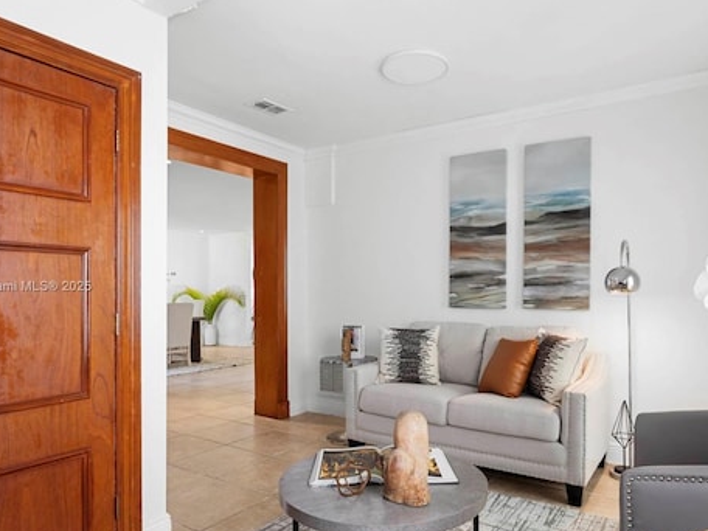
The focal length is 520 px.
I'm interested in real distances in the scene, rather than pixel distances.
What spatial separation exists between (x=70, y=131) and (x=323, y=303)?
3104 mm

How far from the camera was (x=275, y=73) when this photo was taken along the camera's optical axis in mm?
3373

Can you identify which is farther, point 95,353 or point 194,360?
point 194,360

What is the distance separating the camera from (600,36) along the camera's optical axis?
2.76m

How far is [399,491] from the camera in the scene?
5.72 feet

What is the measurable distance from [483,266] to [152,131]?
259cm

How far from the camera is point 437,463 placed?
6.77ft

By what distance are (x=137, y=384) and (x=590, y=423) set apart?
7.78 ft

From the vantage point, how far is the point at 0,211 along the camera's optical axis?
203 cm

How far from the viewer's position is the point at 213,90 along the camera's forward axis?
12.1 ft

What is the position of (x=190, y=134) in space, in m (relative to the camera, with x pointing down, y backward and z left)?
(-1.00, -4.12, 1.24)

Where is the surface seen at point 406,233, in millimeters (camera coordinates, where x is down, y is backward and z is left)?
(-277, -4565, -468)

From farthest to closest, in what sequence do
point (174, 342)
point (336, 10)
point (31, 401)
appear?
1. point (174, 342)
2. point (336, 10)
3. point (31, 401)

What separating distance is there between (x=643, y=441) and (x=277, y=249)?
11.7ft

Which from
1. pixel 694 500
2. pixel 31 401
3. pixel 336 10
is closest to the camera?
pixel 694 500

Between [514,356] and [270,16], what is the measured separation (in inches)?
95.5

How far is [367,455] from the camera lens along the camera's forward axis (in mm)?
2193

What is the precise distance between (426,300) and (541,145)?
155 cm

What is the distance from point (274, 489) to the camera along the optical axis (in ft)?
10.3

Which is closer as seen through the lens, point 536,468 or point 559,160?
point 536,468

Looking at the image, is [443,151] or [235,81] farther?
[443,151]

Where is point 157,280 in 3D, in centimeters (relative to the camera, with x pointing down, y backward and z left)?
(7, -252, 92)

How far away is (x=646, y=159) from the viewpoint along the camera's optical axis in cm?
344
